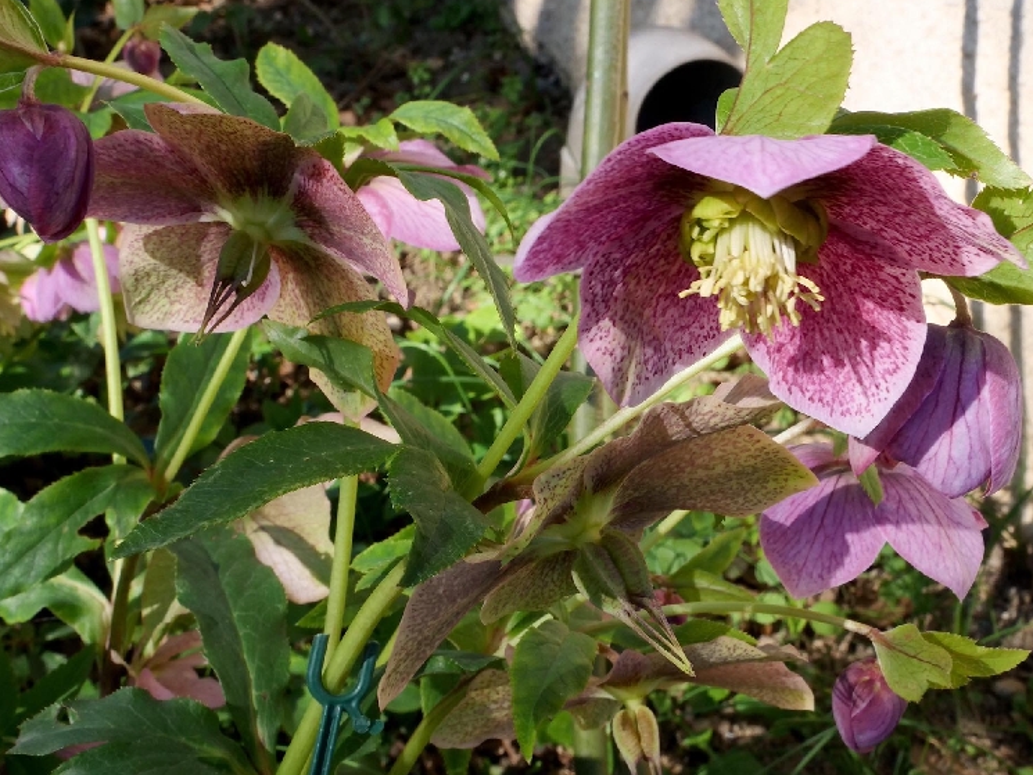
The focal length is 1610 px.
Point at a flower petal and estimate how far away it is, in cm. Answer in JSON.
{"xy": [766, 158], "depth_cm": 21.3}
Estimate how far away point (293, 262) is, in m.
0.280
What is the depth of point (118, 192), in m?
0.263
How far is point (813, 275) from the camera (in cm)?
25.8
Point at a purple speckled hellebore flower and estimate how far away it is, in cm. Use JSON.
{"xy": [760, 264], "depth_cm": 24.1}
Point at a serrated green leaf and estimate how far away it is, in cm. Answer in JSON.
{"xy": [261, 480], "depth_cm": 23.2}
